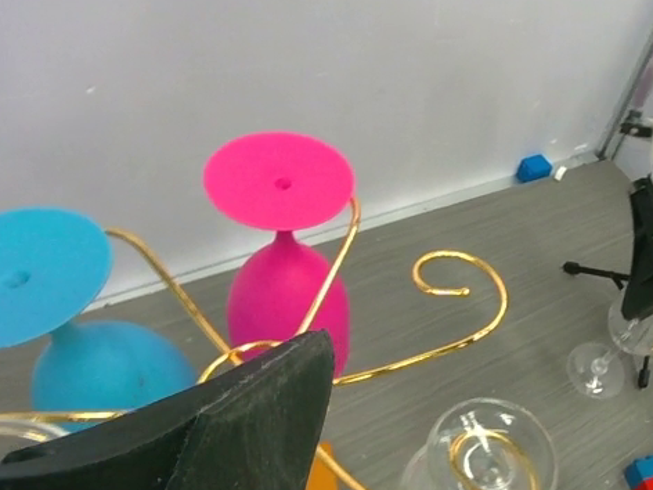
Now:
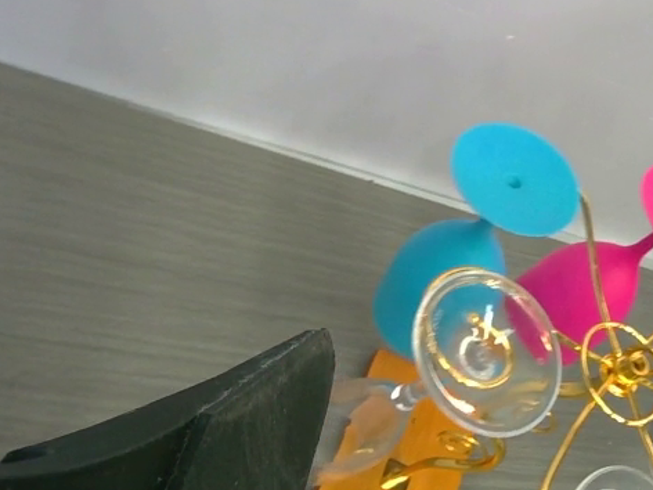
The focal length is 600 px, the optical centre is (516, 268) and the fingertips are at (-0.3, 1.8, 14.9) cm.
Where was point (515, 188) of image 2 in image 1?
[20, 286]
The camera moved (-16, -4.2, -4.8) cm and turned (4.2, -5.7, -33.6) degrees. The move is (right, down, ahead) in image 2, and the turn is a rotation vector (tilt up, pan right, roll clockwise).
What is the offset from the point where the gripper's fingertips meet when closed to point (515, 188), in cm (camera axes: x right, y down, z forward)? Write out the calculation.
Match in image 1: (20, 286)
Lens distortion: small
With the camera's turn undone = (20, 286) rotated by (-4.2, 5.7, 33.6) degrees = (169, 85)
Parallax in x = 169 - 515 = -346 px
Pixels from centre = 169 - 516 = -347 px
Depth = (focal length * move right - pixels from centre * move ahead) / parallax = (600 * (-16) - (-347) * (-4.8)) / (-346) = (-9600 - 1665.6) / (-346) = -11265.6 / (-346) = 32.6 cm
Right of the camera = (x - centre x) * depth / focal length = (515 - 516) * 32.6 / 600 = -0.1 cm
Down from the camera = (y - centre y) * depth / focal length = (188 - 268) * 32.6 / 600 = -4.3 cm
From the fingertips = (right, down, depth) - fingertips = (-0.1, -4.3, 32.6) - (-0.3, 1.8, 14.9) = (0.2, -6.1, 17.7) cm
Would the fingertips close on that exact spot? no
